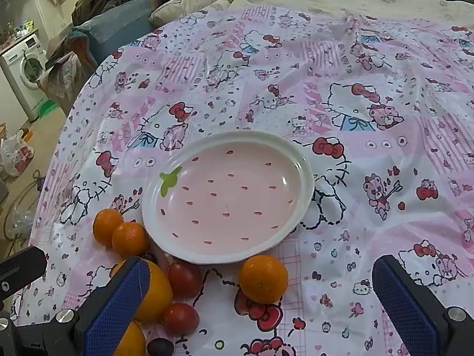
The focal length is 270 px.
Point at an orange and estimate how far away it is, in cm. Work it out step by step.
Location: (263, 274)
Edges: (241, 268), (285, 290)
Apparent size = √((285 - 241)² + (290 - 268)²) = 49 px
Physical size ≈ 4.2 cm
Depth = focal length × physical size / apparent size = 270 × 4.2 / 49 = 23.1 cm
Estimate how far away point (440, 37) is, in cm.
56.1
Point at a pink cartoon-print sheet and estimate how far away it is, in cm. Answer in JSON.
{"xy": [443, 163], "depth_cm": 28.6}
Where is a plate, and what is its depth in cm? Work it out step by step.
Location: (227, 197)
Edges: (145, 225), (310, 170)
Apparent size = √((310 - 145)² + (225 - 170)²) = 174 px
Physical size ≈ 19.4 cm
Depth = focal length × physical size / apparent size = 270 × 19.4 / 174 = 30.1 cm
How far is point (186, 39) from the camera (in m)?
0.64
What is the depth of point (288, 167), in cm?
32.7
